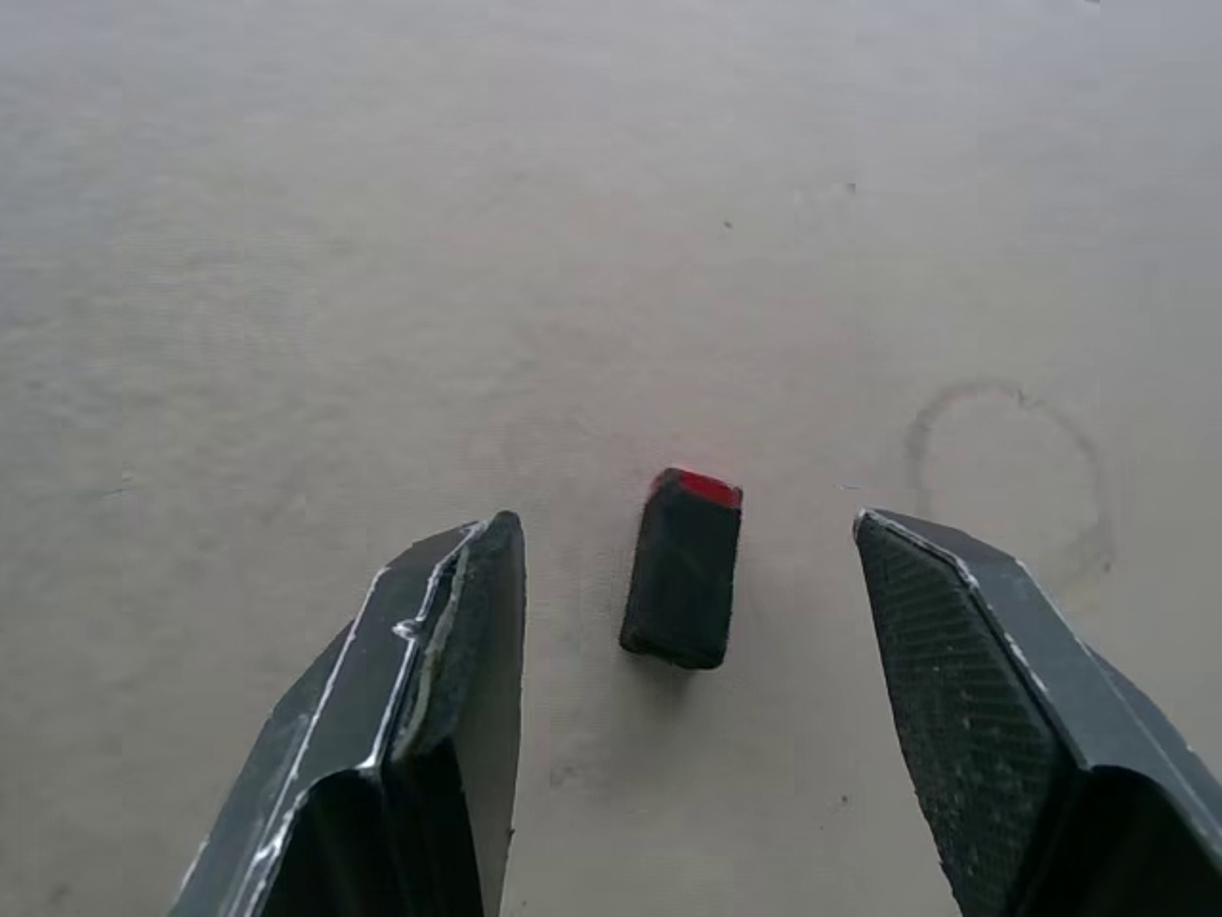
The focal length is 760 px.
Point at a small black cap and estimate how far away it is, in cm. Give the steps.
Location: (682, 568)
Edges: (669, 662), (703, 476)
Size in the image = √((703 − 669)² + (662 − 476)²) = 189 px
True size ≈ 3.2 cm
Depth = focal length × true size ÷ size in the image = 760 × 3.2 ÷ 189 = 12.9 cm
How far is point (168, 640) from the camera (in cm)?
10.4
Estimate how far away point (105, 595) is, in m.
0.105
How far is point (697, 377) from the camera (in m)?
0.148
